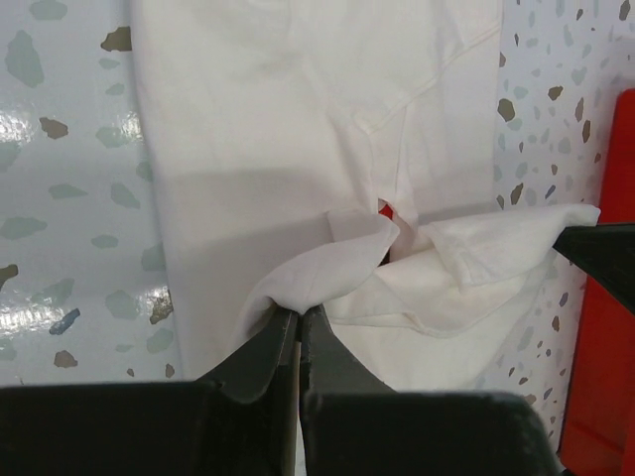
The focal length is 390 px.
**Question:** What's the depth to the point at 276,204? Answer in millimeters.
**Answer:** Approximately 227 millimeters

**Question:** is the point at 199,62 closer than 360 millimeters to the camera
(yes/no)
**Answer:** Yes

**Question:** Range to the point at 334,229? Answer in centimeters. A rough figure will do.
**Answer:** Approximately 24 centimeters

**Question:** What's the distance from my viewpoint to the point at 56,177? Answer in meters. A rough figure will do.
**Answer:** Approximately 0.18 meters

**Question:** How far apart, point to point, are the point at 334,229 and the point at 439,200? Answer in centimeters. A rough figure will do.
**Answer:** Approximately 9 centimeters

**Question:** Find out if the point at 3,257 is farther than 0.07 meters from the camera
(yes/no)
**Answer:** Yes

